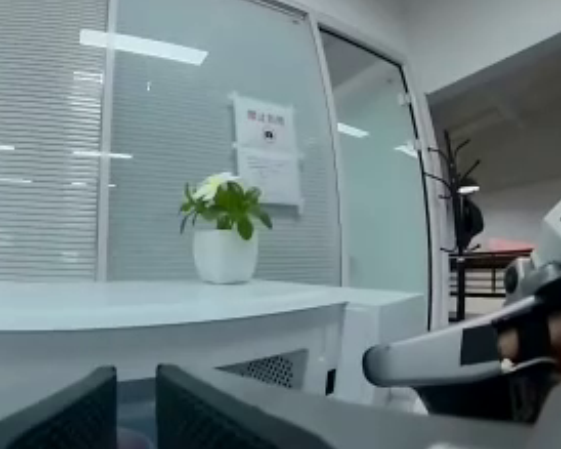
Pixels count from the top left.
(1) the depth at the spot at column 130, row 85? Measure in centimeters.
Solution: 99.3 cm
(2) the depth at the spot at column 127, row 247? Measure in centimeters.
Solution: 93.4 cm
(3) the depth at the spot at column 211, row 171? Measure in centimeters.
Solution: 117.4 cm
(4) the depth at the spot at column 285, row 271? Measure in centimeters.
Solution: 136.3 cm
(5) the depth at the spot at column 367, row 191? Measure in centimeters.
Solution: 183.6 cm
